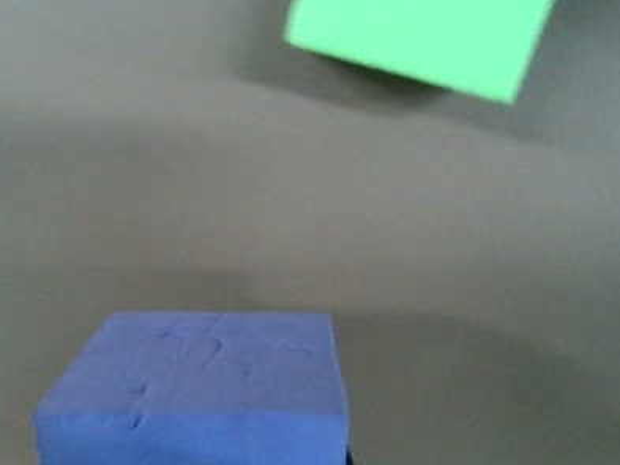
(1) I'd like to know the distance between pixel (85, 186) and pixel (234, 282). Answer in centimetres. Tell me briefly.
Solution: 6.8 centimetres or so.
(2) Of the two, pixel (85, 186) and pixel (237, 398), which one is farther back? Tell me briefly.
Solution: Pixel (85, 186) sits farther back.
(3) distance camera pixel (265, 270)
Answer in centimetres. Tell me briefly.
Solution: That's 23.7 centimetres.
(4) Work out how far pixel (469, 305) is from the camera's viewpoint. Answer in centimetres. Tell me briefly.
Solution: 24.0 centimetres from the camera.
